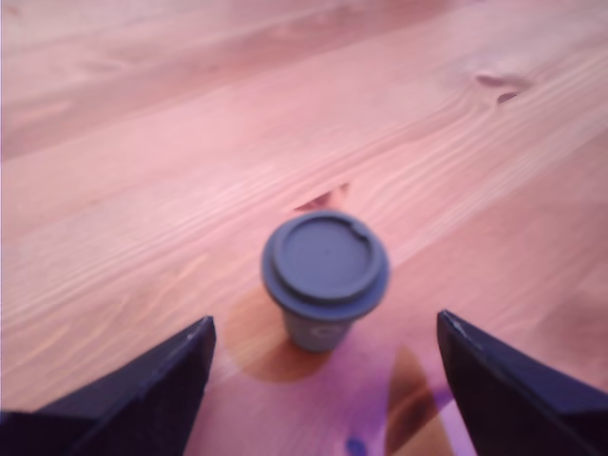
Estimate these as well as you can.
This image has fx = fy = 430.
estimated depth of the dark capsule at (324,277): 4.4in
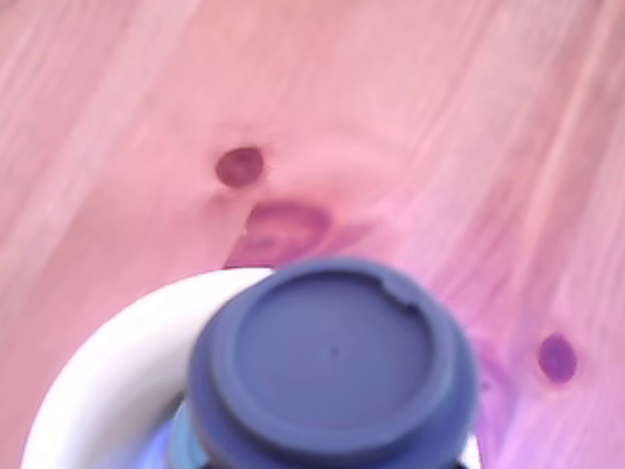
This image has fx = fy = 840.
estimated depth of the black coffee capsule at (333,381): 4.0in
